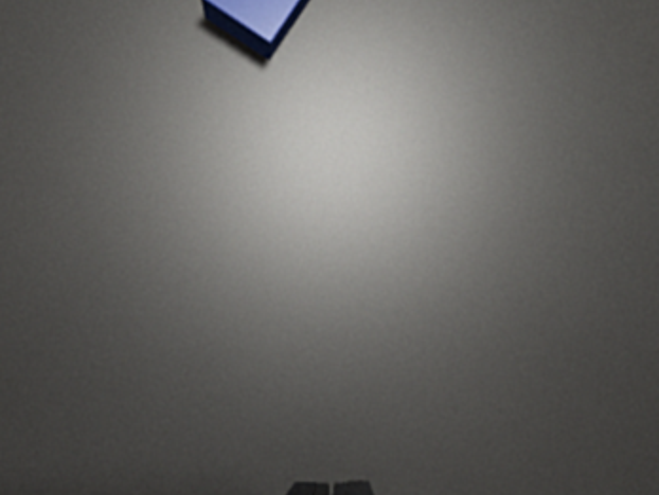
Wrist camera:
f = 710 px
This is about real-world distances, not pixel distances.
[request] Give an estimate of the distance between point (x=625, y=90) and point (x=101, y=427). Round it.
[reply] 20 cm
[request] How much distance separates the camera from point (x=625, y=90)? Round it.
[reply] 24 cm
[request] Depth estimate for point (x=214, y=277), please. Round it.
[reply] 23 cm
